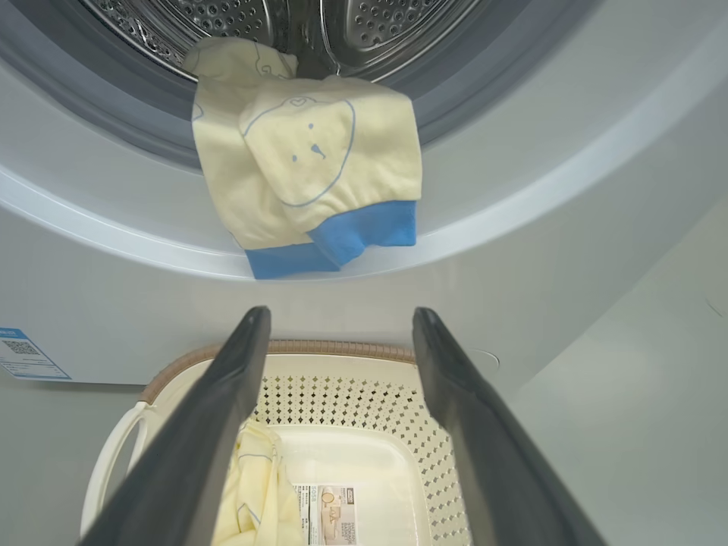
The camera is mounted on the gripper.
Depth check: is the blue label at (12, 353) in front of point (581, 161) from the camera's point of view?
nope
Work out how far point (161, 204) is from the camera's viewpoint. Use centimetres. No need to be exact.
24 cm
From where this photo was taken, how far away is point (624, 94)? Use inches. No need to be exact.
8 in
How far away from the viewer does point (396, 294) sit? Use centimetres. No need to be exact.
30 cm
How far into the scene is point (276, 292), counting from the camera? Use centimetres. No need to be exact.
29 cm
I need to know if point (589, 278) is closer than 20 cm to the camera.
nope
